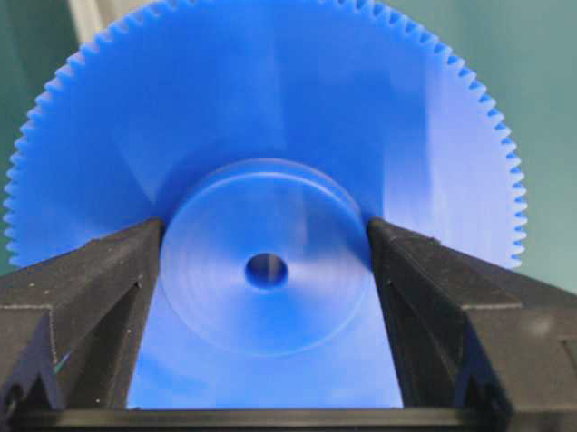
Is pixel (466, 369) more remote from the camera than pixel (438, 26)?
A: Yes
B: No
B

How much is the distance from pixel (433, 368) to pixel (570, 95)?
A: 18.2 centimetres
B: 36.9 centimetres
A

I need to know which is nearer the camera, pixel (433, 368) or pixel (530, 256).
A: pixel (530, 256)
B: pixel (433, 368)
B

Distance from pixel (438, 26) to pixel (546, 34)?
A: 4.7 centimetres
B: 2.7 centimetres
A

Pixel (570, 95) is how far from the camera?
A: 12.0 centimetres
B: 5.7 centimetres
C: 25.6 centimetres
C

Report the depth value at pixel (546, 34).
A: 25.5 centimetres
B: 39.8 centimetres
A

Range to pixel (410, 237)?
A: 28.0 centimetres
B: 13.9 centimetres
C: 6.9 centimetres
B

